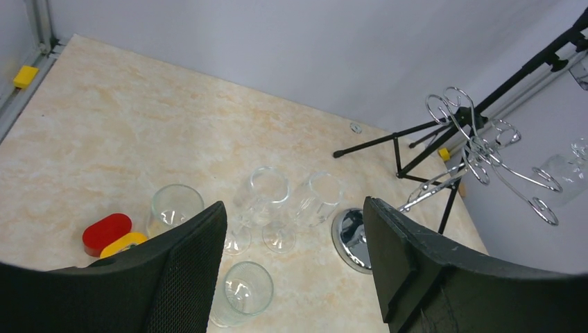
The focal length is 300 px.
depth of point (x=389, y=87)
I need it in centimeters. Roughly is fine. 85 centimeters
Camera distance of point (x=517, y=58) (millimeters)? 811 millimeters
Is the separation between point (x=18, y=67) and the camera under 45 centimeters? no
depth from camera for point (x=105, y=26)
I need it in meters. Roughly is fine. 0.63 meters
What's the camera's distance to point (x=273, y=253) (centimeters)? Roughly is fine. 55 centimeters
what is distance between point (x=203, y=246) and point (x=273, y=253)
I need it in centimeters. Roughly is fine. 46 centimeters
